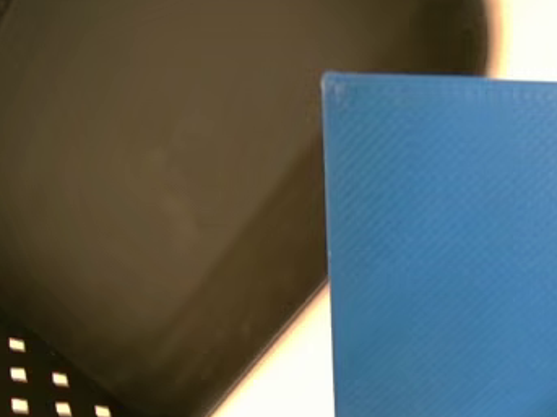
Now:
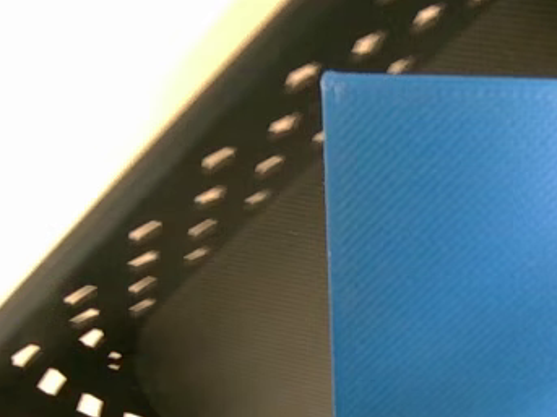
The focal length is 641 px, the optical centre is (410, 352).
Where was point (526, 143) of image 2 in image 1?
moved
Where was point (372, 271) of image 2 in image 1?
moved
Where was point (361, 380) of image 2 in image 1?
moved
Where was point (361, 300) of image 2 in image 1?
moved
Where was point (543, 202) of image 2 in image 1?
moved
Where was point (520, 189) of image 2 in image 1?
moved
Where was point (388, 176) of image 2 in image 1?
moved
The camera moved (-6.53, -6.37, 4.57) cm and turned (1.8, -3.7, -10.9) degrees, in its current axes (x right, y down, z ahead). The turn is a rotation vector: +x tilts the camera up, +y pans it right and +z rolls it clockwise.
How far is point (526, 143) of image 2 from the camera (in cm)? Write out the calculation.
Match in image 1: it moved, so can't triangulate
Depth: about 5.8 cm
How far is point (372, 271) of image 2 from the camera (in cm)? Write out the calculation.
Match in image 1: it moved, so can't triangulate
Depth: about 6.3 cm
